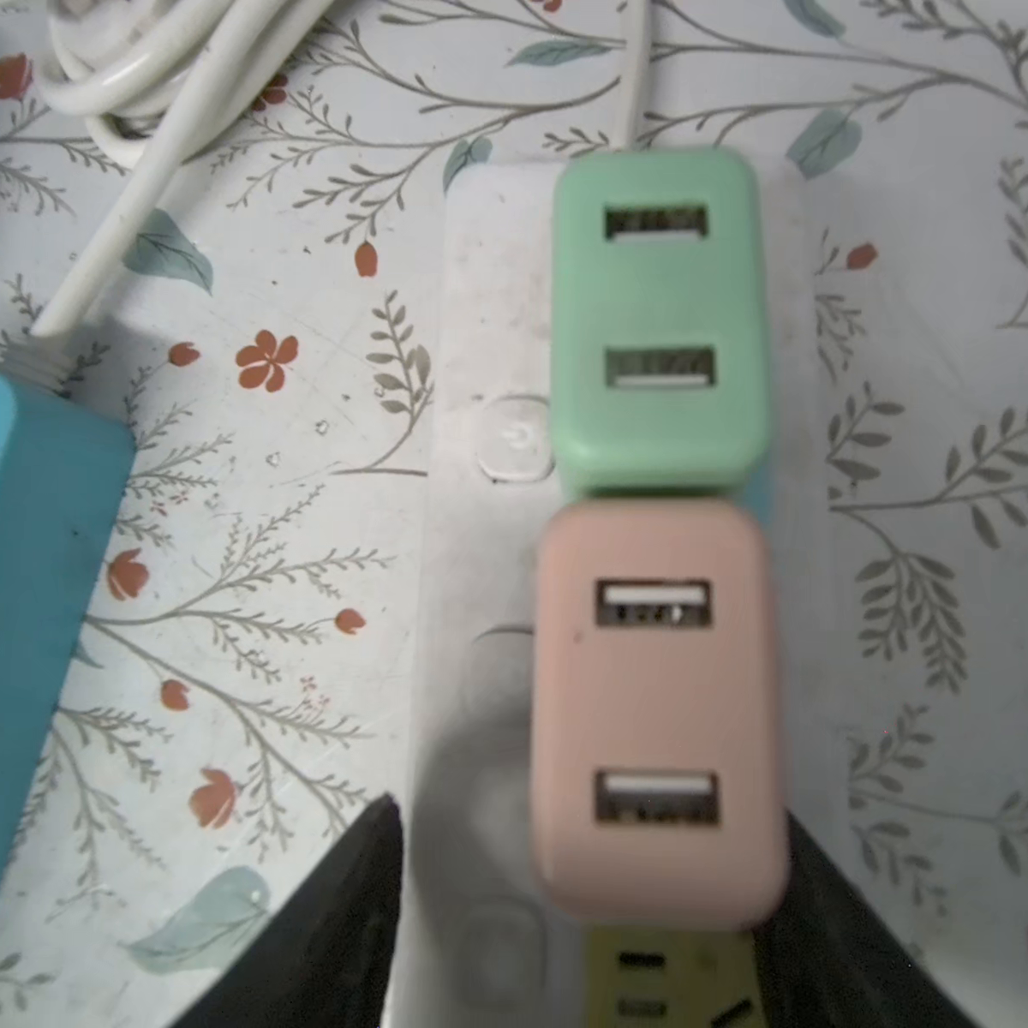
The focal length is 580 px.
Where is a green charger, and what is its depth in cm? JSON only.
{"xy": [661, 394], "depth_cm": 6.4}
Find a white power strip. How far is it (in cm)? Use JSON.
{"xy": [490, 954], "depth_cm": 9.6}
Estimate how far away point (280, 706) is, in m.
0.136
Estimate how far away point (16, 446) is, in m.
0.121
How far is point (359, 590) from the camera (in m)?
0.140
